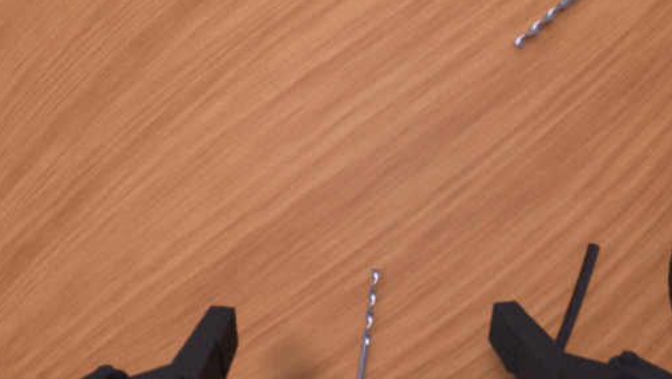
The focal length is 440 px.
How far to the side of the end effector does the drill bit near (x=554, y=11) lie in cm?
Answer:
Something like 8.5 centimeters right.
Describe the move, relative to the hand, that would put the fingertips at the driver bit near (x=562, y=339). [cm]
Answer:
Move the gripper 6.9 centimeters right, 1.3 centimeters down and 0.3 centimeters forward.
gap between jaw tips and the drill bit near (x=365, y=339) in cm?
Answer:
The fingertips are 3.0 centimeters from the drill bit near (x=365, y=339).
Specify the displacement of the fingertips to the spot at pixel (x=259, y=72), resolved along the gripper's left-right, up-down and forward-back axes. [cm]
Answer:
Approximately 4.3 centimeters left, 7.7 centimeters up and 8.8 centimeters forward.
